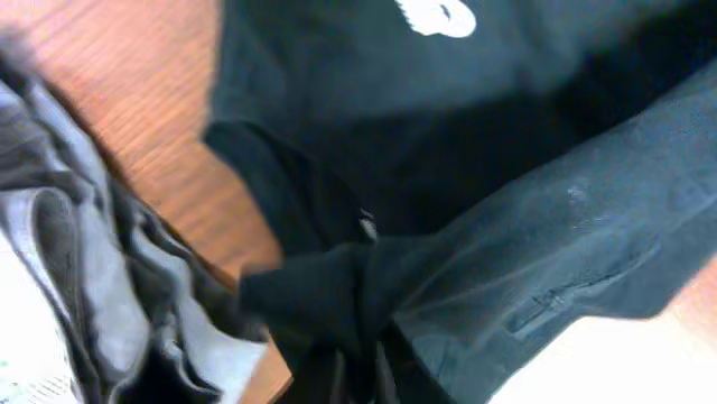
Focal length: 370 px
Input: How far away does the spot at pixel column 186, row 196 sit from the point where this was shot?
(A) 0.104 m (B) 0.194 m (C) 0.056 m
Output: B
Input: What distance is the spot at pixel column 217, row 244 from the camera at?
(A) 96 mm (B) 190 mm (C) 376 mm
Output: B
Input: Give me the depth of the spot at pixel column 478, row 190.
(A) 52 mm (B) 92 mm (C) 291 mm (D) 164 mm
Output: D
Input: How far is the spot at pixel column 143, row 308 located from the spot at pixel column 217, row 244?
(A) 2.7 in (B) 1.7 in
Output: B
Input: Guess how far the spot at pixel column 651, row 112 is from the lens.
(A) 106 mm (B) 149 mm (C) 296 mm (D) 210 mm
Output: B
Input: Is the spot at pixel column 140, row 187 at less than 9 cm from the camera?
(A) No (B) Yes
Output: A
